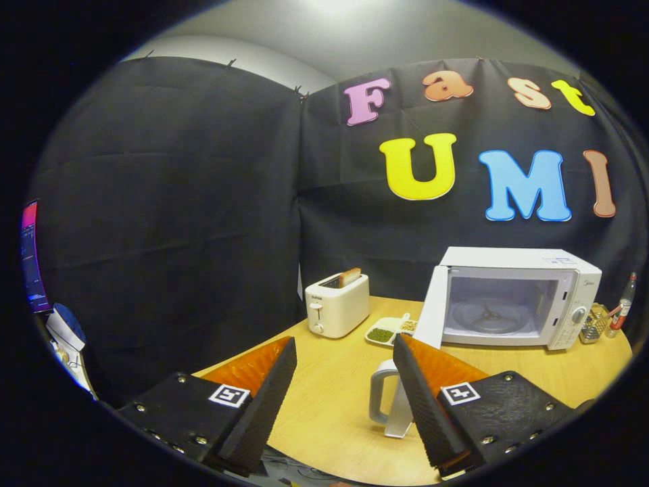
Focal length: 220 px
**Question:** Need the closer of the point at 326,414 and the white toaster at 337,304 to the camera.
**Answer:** the point at 326,414

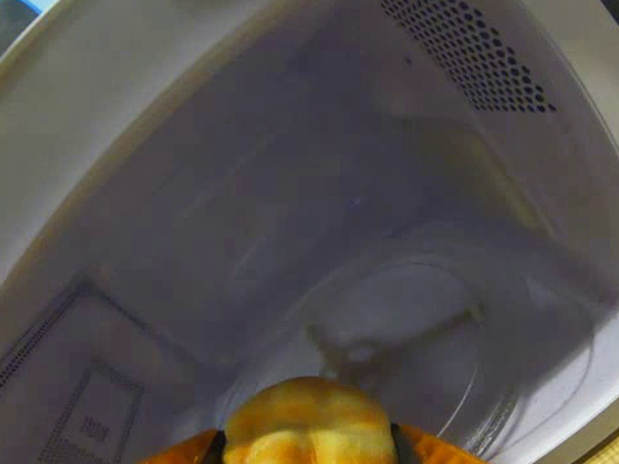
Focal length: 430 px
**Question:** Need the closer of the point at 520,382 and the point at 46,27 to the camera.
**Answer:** the point at 46,27

